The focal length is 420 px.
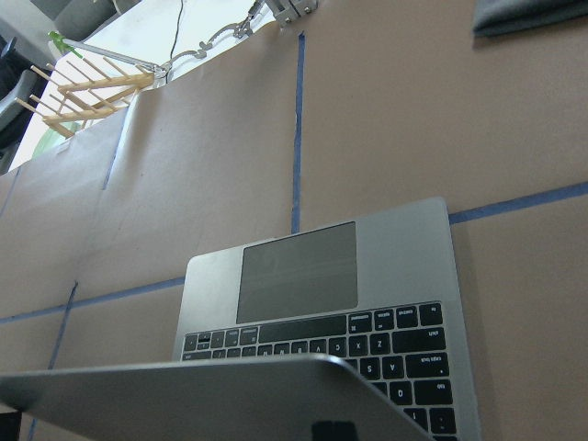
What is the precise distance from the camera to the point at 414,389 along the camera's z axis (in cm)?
30.8

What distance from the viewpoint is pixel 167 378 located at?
0.165 meters

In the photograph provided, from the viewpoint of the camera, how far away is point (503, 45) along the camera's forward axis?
40.8 cm

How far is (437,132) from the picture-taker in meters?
0.405

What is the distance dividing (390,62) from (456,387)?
0.348 m

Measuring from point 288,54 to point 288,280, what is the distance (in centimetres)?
34.4

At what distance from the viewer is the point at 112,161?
743 mm

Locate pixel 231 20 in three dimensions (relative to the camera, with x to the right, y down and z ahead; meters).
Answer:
(-0.138, -0.434, 0.928)

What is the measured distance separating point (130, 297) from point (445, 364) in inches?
15.88

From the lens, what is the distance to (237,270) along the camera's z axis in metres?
0.458

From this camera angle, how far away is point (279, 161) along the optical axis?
50.9cm

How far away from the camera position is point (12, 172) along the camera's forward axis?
100.2 cm

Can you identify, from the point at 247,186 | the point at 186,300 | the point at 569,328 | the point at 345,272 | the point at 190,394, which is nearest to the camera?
the point at 190,394

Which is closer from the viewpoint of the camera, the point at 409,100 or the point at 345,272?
the point at 345,272

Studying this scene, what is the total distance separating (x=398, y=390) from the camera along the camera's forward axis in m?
0.314

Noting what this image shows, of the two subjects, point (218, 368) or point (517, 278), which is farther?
point (517, 278)

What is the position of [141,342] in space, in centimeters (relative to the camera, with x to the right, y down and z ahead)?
(-18.0, 14.5, 50.0)

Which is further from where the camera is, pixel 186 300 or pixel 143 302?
pixel 143 302

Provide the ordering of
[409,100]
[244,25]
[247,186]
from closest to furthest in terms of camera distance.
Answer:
[409,100] < [247,186] < [244,25]

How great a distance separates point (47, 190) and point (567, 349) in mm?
883

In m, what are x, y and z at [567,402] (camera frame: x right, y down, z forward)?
(0.170, 0.115, 0.264)

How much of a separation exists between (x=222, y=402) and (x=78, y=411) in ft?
0.323

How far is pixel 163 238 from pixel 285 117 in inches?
8.94
